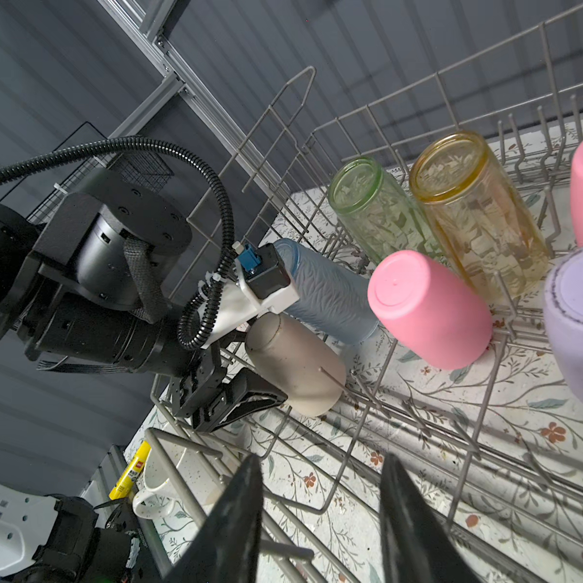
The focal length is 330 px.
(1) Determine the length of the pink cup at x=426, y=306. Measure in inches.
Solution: 4.7 in.
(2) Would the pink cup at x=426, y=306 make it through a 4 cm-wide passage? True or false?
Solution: False.
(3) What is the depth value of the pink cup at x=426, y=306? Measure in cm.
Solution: 24.9 cm.
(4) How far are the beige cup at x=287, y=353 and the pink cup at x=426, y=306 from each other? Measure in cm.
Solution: 14.4 cm.
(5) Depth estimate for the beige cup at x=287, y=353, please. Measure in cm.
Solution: 32.3 cm.
